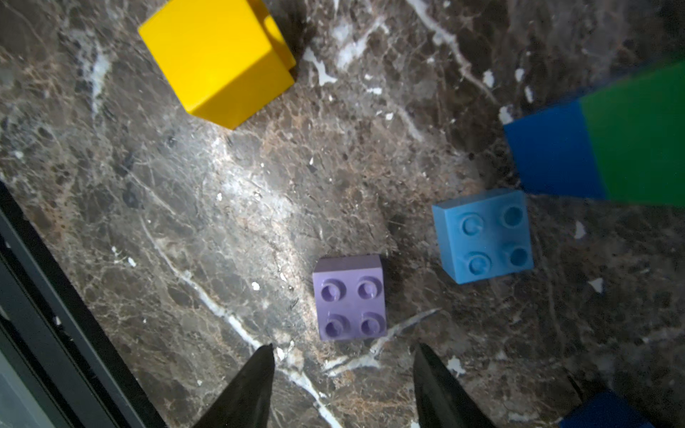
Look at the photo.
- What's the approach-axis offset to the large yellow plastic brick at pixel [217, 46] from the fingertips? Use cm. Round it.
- I'd say 4 centimeters.
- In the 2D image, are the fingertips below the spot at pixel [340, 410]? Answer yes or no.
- No.
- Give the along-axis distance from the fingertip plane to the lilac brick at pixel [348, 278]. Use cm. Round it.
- 2 centimeters ahead.
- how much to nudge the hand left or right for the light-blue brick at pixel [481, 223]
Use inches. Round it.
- Estimate: 2 inches to the right.
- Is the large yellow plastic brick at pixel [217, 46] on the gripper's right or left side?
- left
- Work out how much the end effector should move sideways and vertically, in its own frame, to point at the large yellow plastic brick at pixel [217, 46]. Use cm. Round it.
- You'd move 4 centimeters to the left and 10 centimeters up.
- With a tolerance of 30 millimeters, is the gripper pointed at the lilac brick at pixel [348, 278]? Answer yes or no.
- Yes
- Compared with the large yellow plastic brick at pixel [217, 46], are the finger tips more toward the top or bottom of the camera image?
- The finger tips are closer to the bottom edge than the large yellow plastic brick at pixel [217, 46].
